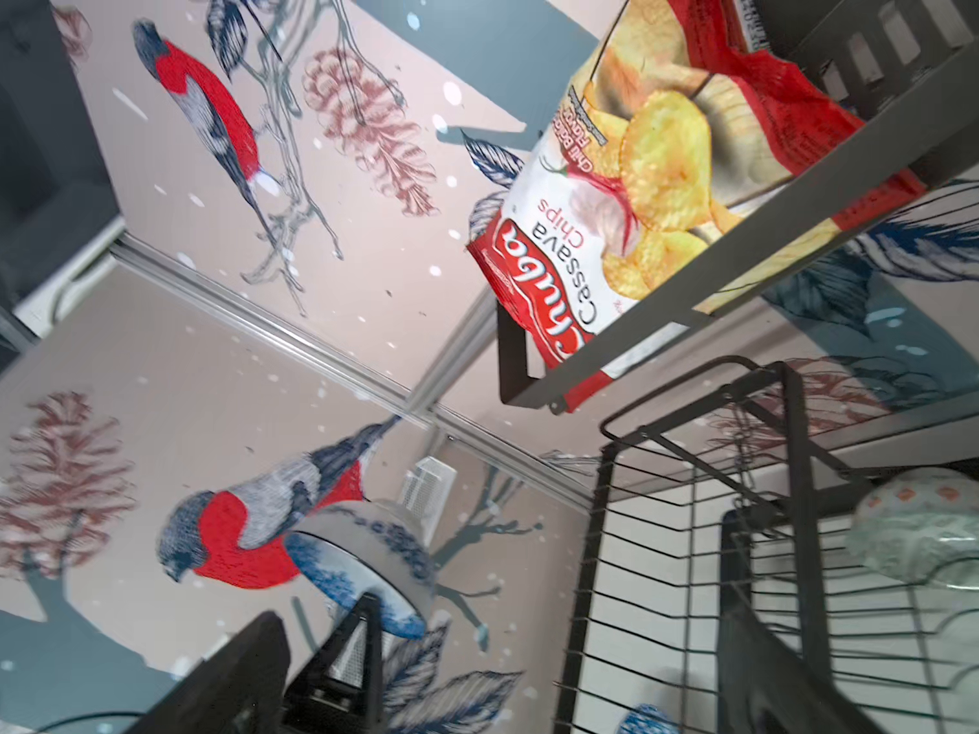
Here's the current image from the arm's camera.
To get to the blue-white floral bowl located at x=353, y=545, must the dish rack located at x=974, y=697 move right or left in the picture?
left

Picture-wise, does getting the blue-white floral bowl located at x=353, y=545 to the dish rack located at x=974, y=697 require moving it down or up?
down

